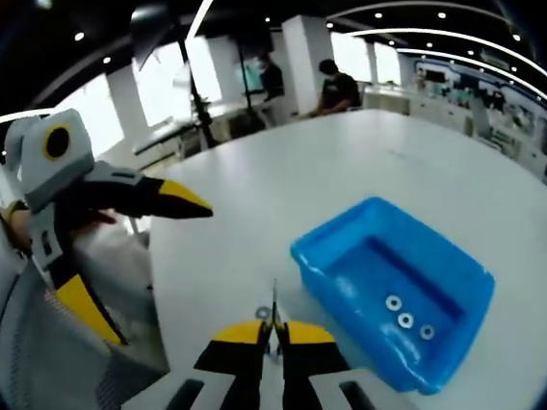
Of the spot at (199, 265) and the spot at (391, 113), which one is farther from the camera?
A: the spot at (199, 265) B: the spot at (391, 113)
B
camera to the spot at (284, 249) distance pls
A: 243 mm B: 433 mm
A
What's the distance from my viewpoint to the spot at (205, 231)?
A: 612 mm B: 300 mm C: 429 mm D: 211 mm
B
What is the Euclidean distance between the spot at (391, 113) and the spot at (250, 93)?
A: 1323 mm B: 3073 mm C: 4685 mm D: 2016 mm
A
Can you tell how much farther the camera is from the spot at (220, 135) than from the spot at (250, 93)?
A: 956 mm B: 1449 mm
A
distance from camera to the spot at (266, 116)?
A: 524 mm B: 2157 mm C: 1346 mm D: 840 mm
B
